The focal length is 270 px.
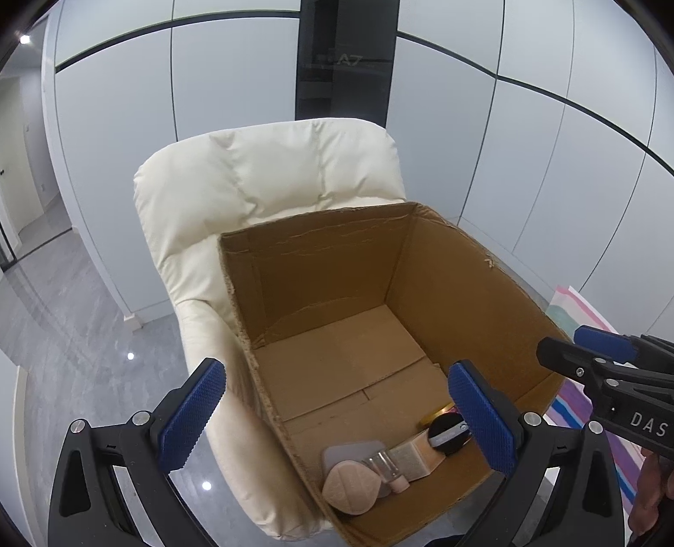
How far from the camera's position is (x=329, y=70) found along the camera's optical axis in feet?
2.409

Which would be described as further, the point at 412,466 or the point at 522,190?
the point at 522,190

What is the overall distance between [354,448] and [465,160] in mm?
1592

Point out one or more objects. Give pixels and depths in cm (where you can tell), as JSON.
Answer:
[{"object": "pink puff", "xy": [351, 486], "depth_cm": 23.0}, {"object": "cream padded chair", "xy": [260, 178], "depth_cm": 43.5}, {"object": "open cardboard box", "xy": [467, 274], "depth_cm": 32.1}, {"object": "tan carton", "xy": [413, 458], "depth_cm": 24.7}, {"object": "small clear bottle", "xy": [388, 465]}, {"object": "black round compact", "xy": [446, 430], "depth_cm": 27.4}]

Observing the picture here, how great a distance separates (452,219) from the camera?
1667mm

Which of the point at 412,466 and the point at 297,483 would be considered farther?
the point at 412,466

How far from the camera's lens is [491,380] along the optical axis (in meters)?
0.307

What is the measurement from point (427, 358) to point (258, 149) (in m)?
0.466

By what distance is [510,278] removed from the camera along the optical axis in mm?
263

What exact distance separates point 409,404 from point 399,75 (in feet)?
3.826

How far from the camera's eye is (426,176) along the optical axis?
52.14 inches

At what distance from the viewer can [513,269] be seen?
1394 millimetres

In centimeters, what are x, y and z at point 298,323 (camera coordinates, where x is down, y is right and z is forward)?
(8.2, -6.3, 42.9)

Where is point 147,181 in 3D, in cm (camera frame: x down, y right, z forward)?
(-14.3, -28.3, 31.0)

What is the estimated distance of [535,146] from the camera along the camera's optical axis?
100.6cm

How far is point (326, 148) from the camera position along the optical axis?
485 mm

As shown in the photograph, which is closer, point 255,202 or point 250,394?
point 250,394

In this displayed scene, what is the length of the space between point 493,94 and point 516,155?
0.393m
